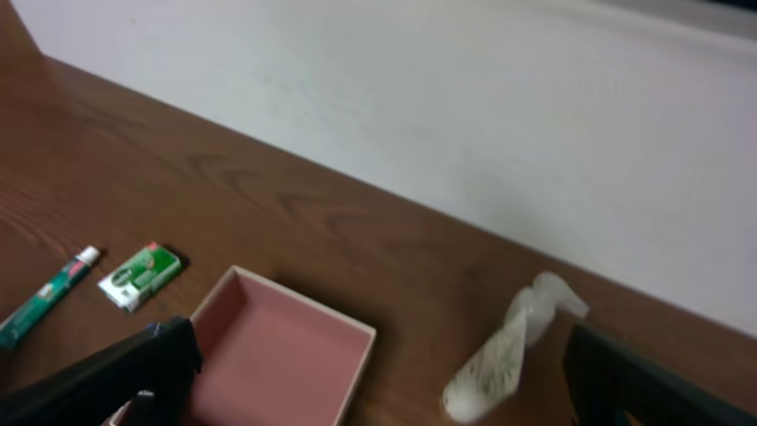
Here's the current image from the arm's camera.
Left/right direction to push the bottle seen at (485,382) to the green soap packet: left.
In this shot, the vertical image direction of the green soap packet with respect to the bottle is up.
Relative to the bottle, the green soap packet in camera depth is farther.
